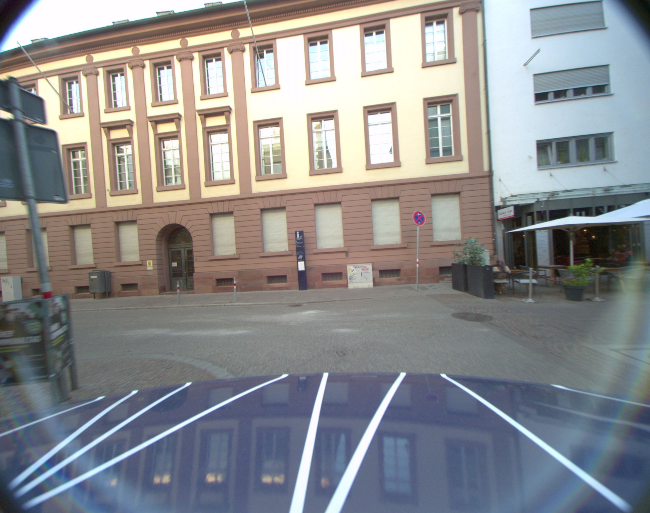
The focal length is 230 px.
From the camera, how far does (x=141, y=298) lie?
39.3 ft

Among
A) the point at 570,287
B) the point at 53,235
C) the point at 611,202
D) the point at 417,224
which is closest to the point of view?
the point at 570,287

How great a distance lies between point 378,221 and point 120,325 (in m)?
10.3

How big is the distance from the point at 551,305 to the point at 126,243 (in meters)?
18.1

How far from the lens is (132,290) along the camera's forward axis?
12253 millimetres

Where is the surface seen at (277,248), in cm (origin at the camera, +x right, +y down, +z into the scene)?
(-243, -52, 1139)

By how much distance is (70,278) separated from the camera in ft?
40.8

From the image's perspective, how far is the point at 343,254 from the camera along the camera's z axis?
35.3ft

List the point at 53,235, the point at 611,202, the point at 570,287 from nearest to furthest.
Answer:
the point at 570,287 → the point at 611,202 → the point at 53,235

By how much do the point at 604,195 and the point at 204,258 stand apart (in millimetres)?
18169

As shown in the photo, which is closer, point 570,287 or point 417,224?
point 570,287

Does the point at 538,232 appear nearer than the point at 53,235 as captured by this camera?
Yes

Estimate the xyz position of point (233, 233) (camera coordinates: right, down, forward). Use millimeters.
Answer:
(-4729, -1298, 11632)

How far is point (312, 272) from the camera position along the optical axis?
11.0 meters

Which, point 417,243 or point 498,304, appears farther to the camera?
point 417,243

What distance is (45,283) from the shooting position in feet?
41.6

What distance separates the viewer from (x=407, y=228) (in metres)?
10.5

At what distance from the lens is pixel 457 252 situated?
10.3 metres

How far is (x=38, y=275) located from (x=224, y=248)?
1086 cm

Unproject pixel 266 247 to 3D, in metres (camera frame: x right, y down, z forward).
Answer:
(-3.00, -0.59, 11.45)

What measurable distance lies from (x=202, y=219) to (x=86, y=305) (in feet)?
22.7

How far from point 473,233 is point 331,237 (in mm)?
6348

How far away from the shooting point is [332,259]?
11.0 m
